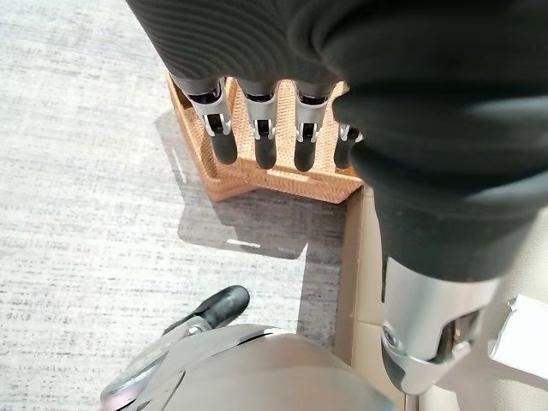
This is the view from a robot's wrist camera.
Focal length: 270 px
How far is it from the surface at (x=225, y=395) over to the surface at (x=328, y=356)? 0.069 m
Guess how far the surface at (x=109, y=342) is from the lens. 0.506 m
Of the surface at (x=514, y=38) and the surface at (x=225, y=395), which has the smaller depth? the surface at (x=514, y=38)
Which has the larger distance to the camera, the surface at (x=323, y=336) or the surface at (x=328, y=356)? the surface at (x=323, y=336)
Could you work out the distance between the surface at (x=97, y=351) and the surface at (x=109, y=342)? 0.024 m
Say the depth of the surface at (x=97, y=351). 0.499 m
Distance from the surface at (x=243, y=317) to the surface at (x=514, y=38)? 0.586 m
Looking at this photo, what's the depth of the surface at (x=243, y=317)? 0.564 m
